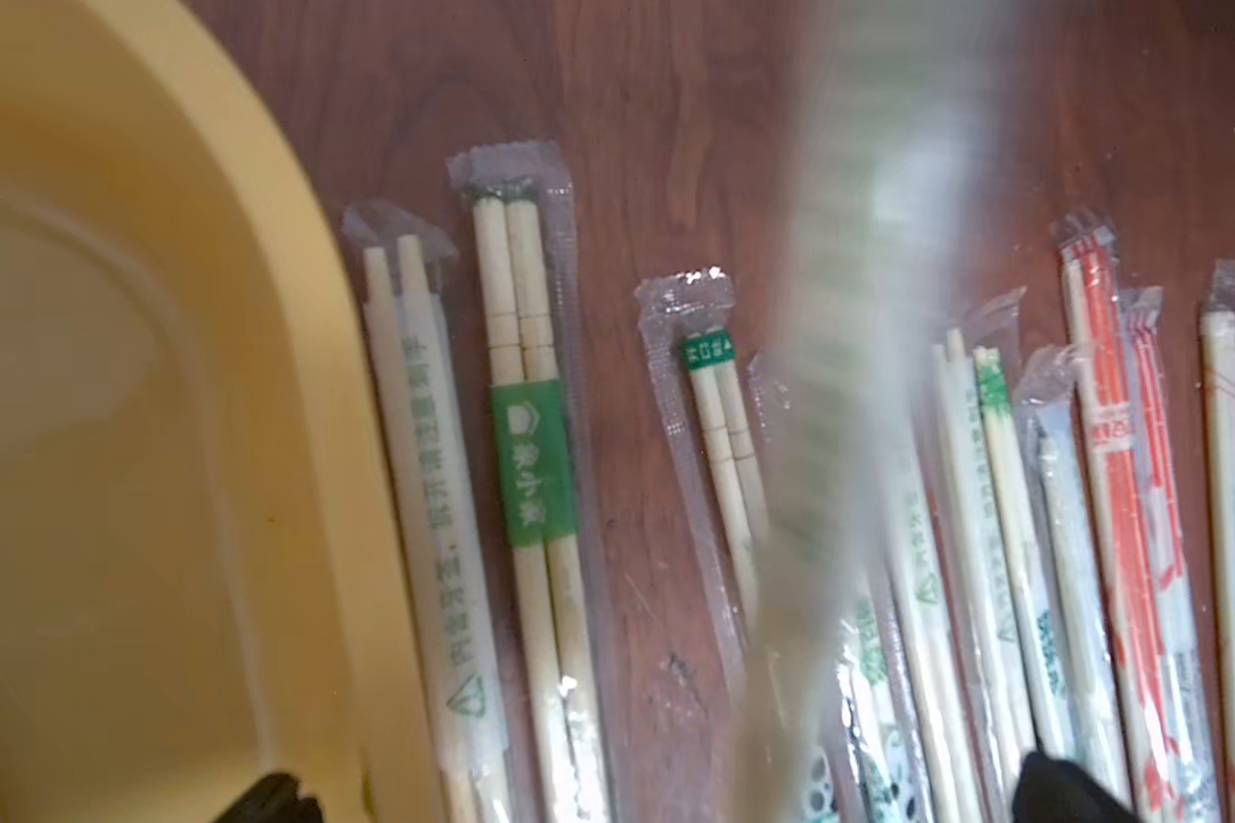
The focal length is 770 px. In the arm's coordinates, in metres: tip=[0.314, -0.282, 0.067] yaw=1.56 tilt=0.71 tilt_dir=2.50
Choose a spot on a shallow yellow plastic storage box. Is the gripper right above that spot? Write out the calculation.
Shallow yellow plastic storage box: pixel (3, 200)
Spot straight below the gripper: (557, 663)
Gap right in the image ≈ -0.082 m
Gap up in the image ≈ 0.071 m
Image right, in the arm's axes = (cos(yaw), sin(yaw)) = (cos(1.56), sin(1.56)) = (0.011, 1.000)
Image up, in the arm's axes = (-sin(yaw), cos(yaw)) = (-1.000, 0.011)
Move = gap right × image right + gap up × image up = -0.082 × (0.011, 1.000) + 0.071 × (-1.000, 0.011) = (-0.072, -0.081) m
Target = tip + move = (0.314, -0.282) + (-0.072, -0.081) = (0.242, -0.363) m
Distance to move = √((-0.072)² + (-0.081)²) = 0.108 m
Lined up (within 0.02 m)? 0.108 ≥ 0.02, so no
